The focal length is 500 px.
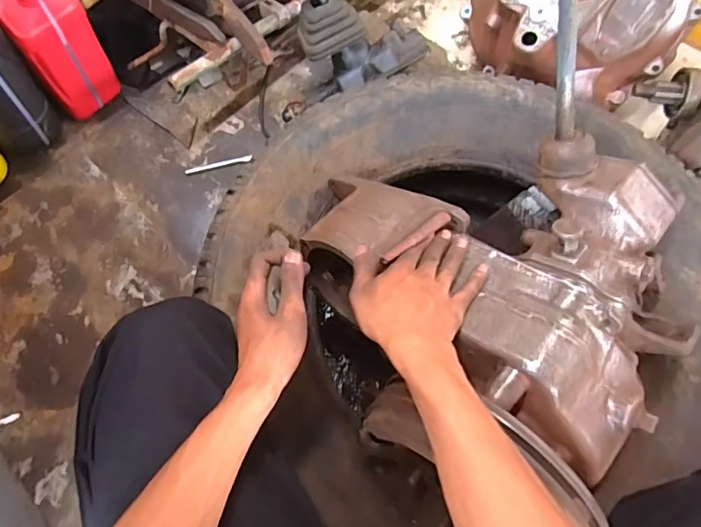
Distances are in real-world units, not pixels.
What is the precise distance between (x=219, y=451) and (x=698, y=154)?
798 millimetres

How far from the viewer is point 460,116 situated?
2.422 feet

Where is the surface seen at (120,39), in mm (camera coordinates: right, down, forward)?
(-442, -430, 886)

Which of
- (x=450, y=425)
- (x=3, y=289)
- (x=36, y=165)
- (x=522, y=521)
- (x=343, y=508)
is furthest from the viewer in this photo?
(x=36, y=165)

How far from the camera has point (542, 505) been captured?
0.327 m

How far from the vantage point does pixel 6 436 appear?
0.692 meters

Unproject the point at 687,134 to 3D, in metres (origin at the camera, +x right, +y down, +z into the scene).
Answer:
(0.493, -0.196, 0.792)

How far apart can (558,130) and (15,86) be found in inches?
31.05

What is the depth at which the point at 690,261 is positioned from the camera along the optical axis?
2.172 ft

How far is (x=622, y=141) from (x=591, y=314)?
1.062 ft

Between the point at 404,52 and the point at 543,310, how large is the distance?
500 mm

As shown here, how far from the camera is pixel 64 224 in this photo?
0.807 m

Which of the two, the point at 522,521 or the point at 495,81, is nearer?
the point at 522,521

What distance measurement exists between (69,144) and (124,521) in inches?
28.96

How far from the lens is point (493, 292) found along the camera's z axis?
521 millimetres

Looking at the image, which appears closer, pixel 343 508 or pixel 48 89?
pixel 343 508

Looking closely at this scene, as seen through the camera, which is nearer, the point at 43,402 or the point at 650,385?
the point at 650,385

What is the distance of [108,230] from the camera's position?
80.9 cm

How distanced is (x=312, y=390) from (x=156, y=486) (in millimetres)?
255

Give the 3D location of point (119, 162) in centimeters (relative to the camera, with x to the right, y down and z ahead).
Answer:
(-42.0, -18.3, 85.7)

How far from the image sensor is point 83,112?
0.864 meters

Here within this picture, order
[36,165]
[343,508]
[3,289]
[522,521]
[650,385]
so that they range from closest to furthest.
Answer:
[522,521] < [343,508] < [650,385] < [3,289] < [36,165]

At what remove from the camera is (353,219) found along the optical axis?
0.565m
